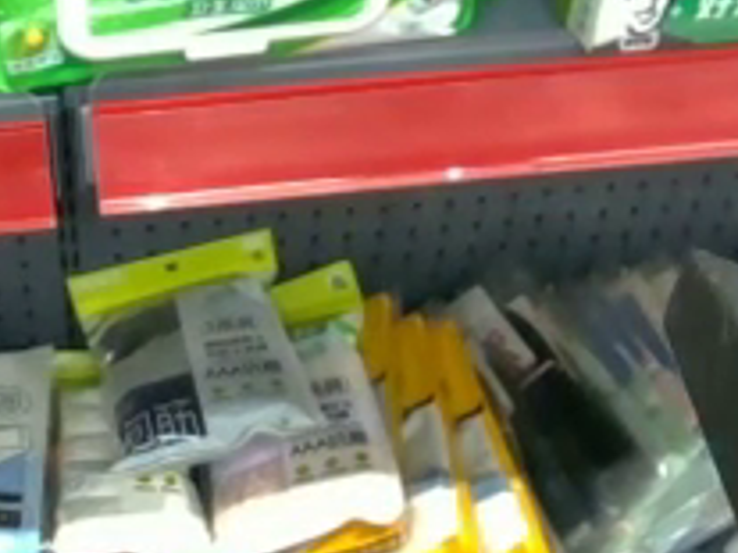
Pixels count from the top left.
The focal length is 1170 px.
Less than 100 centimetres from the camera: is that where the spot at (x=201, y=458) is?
Yes

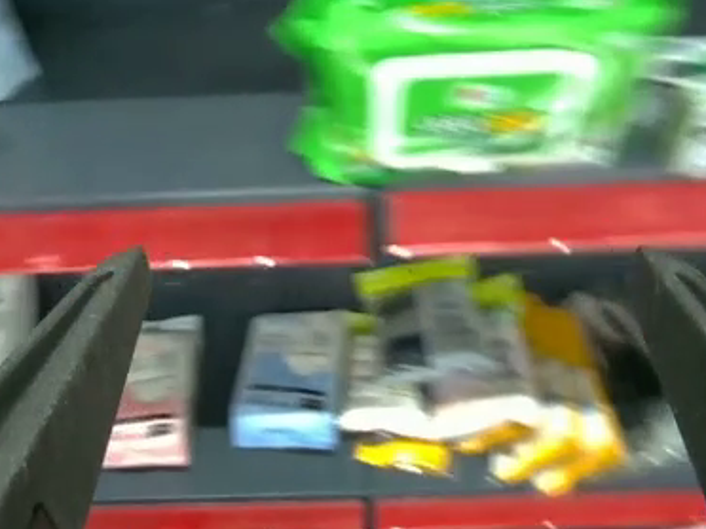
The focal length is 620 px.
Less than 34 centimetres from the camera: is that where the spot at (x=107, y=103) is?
No

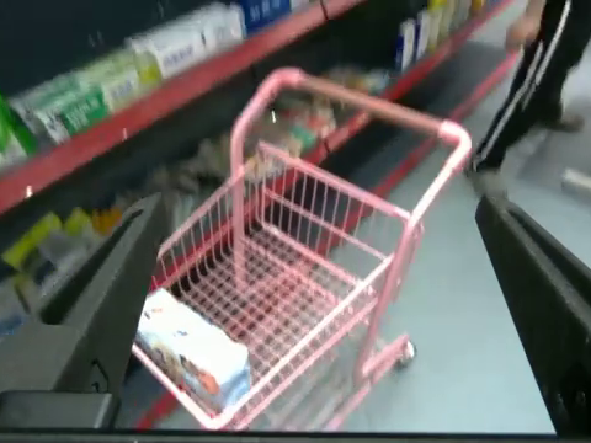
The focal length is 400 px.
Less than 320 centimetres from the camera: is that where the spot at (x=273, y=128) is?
Yes

